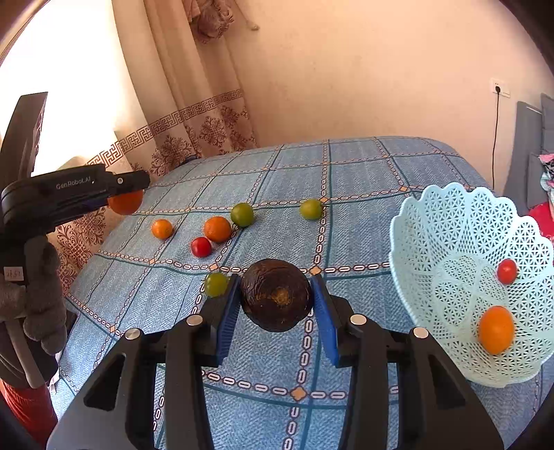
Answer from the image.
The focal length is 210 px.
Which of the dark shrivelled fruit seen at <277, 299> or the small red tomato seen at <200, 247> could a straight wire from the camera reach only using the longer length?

the small red tomato

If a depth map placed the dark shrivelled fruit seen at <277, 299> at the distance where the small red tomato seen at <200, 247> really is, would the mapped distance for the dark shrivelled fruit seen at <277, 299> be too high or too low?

too high

